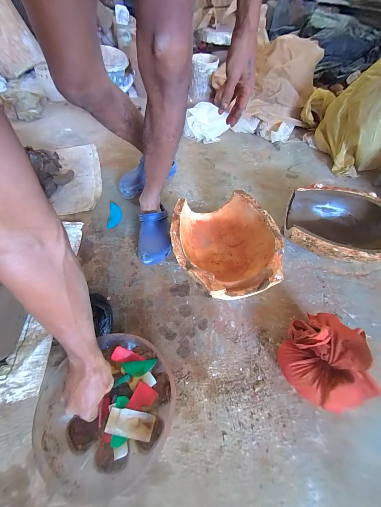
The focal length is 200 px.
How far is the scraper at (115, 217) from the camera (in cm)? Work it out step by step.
Edges: (113, 202), (109, 229)
Actual size ≈ 10.4 cm
Apparent size = √((113 − 109)² + (229 − 202)²) = 27 px
Distance from the camera = focal length × actual size ÷ apparent size = 200 × 10.4 ÷ 27 = 77.0 cm
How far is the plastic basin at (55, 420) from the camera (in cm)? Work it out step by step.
Edges: (103, 336), (103, 500)
Actual size ≈ 34.6 cm
Apparent size = 500 − 336 = 164 px
Distance from the camera = focal length × actual size ÷ apparent size = 200 × 34.6 ÷ 164 = 42.2 cm
